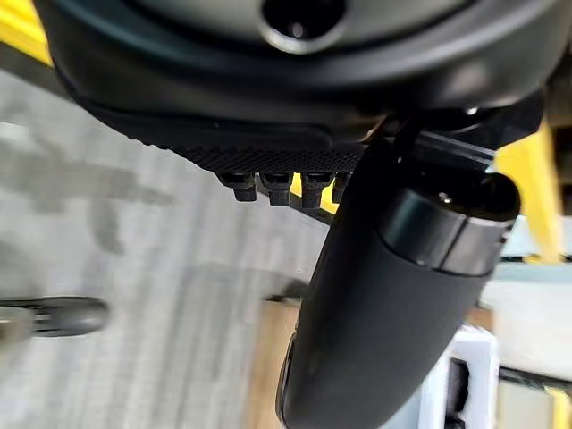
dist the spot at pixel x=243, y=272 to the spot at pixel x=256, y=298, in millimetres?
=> roughly 84 millimeters
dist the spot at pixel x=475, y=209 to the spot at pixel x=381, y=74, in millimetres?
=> roughly 33 millimeters
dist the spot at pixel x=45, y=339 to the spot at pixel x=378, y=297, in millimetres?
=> roughly 637 millimeters
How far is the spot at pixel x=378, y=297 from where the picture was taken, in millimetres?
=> roughly 64 millimeters
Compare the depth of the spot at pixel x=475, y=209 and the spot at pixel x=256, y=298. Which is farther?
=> the spot at pixel x=256, y=298
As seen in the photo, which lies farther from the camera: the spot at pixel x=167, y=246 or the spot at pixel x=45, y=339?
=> the spot at pixel x=167, y=246
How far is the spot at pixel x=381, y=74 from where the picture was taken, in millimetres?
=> roughly 43 millimeters
